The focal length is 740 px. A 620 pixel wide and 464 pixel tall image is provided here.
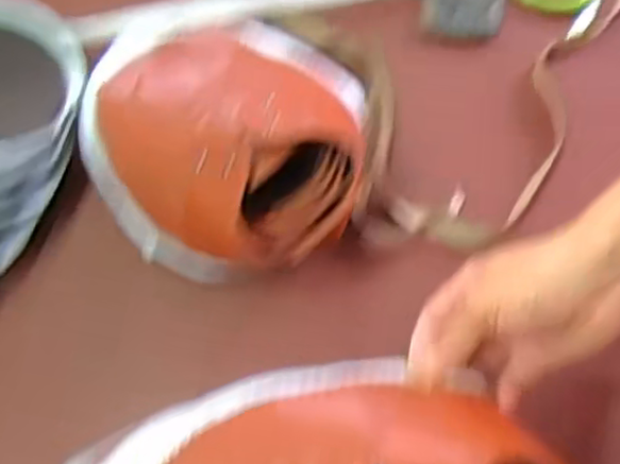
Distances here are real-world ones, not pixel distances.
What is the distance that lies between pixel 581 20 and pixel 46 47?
467 millimetres

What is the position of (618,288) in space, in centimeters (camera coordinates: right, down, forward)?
(15.7, 2.9, 37.0)

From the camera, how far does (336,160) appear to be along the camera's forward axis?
53.5cm

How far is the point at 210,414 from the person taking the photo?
0.434 meters

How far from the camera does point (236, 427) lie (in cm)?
42.1

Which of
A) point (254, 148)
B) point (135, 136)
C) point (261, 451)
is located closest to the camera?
point (261, 451)

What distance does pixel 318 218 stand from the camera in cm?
53.5

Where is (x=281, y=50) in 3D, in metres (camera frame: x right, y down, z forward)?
(-0.024, -0.154, 0.632)

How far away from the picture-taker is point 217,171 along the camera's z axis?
1.781 feet

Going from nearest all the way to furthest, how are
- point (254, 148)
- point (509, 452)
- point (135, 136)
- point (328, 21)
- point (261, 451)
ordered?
1. point (509, 452)
2. point (261, 451)
3. point (254, 148)
4. point (135, 136)
5. point (328, 21)

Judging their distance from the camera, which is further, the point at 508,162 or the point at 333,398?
the point at 508,162

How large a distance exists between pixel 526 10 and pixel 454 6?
0.065 m

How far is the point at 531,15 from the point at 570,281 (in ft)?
1.206

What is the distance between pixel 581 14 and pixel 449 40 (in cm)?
11.8

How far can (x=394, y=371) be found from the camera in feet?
1.433

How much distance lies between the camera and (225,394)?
1.448 feet

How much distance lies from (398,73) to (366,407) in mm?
337

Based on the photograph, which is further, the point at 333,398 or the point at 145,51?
the point at 145,51

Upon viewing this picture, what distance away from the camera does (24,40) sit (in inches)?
25.41

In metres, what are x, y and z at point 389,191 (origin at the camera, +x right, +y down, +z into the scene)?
(0.066, -0.034, 0.615)

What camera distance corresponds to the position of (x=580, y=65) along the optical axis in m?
0.645

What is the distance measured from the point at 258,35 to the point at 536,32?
0.803ft

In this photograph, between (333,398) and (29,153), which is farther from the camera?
(29,153)
